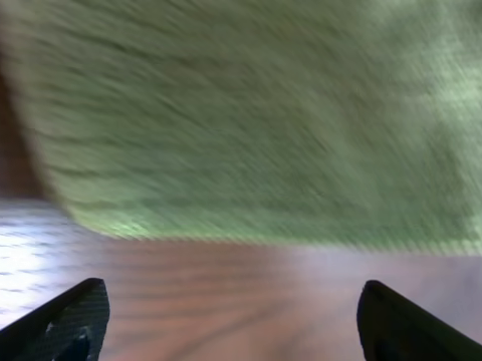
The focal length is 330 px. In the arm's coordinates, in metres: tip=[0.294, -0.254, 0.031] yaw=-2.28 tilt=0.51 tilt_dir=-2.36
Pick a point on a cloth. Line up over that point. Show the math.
Cloth: pixel (158, 95)
Where the gripper would land: (178, 226)
Gap right in the image ≈ -0.003 m
Gap up in the image ≈ 0.051 m
Image right, in the arm's axes = (cos(yaw), sin(yaw)) = (cos(-2.28), sin(-2.28)) = (-0.651, -0.759)
Image up, in the arm's axes = (-sin(yaw), cos(yaw)) = (0.759, -0.651)
Move = gap right * image right + gap up * image up = -0.003 * (-0.651, -0.759) + 0.051 * (0.759, -0.651) = (0.041, -0.031) m
Target = tip + move = (0.294, -0.254) + (0.041, -0.031) = (0.335, -0.285) m
Length of the move = sqrt(0.041^2 + (-0.031)^2) = 0.051 m
Lined up already (within 0.02 m)? 0.051 >= 0.02, so no
